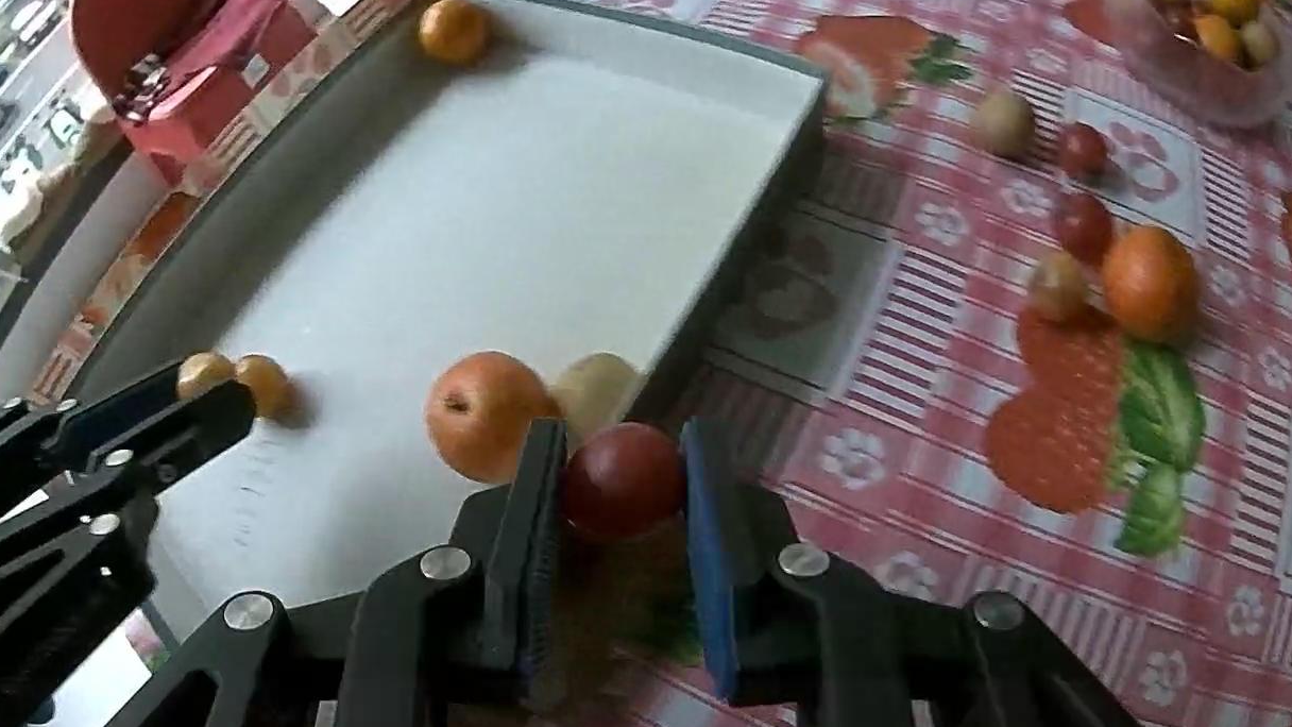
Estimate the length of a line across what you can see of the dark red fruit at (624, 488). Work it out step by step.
Real size ≈ 2.1 cm
Edge pixels: (624, 423), (624, 539)
Apparent size = 539 - 423 = 116 px
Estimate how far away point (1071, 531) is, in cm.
15.0
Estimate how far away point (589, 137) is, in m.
0.269
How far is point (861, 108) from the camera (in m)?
0.255
